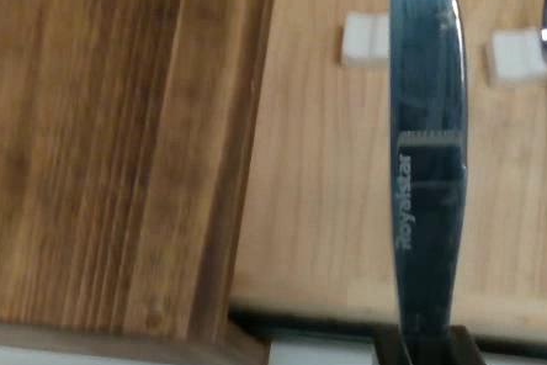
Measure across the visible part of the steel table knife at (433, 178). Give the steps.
True size ≈ 1.7 cm
Edges: (391, 178), (466, 178)
Size in pixels = 466 - 391 = 75 px
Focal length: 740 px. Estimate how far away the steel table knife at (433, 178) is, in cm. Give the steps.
Depth = focal length × true size / size in pixels = 740 × 1.7 / 75 = 16.8 cm
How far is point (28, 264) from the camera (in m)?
0.39
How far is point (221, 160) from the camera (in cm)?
39.2
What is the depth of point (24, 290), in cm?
38.8
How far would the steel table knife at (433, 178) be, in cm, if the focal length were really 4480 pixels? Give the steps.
Depth = focal length × true size / size in pixels = 4480 × 1.7 / 75 = 101.5 cm
